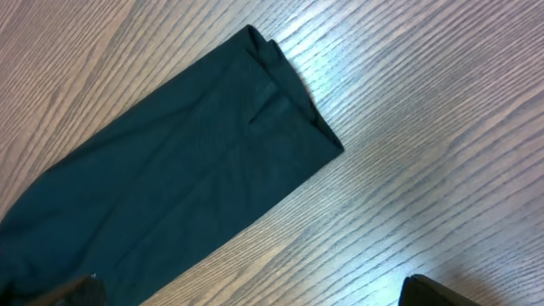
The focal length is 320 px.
L/R offset to the dark fabric at (171, 180) from the tips?
8.5 cm left.
50 cm forward along the gripper axis — would that still leave it short of the dark fabric at (171, 180)? Yes or no?
No.
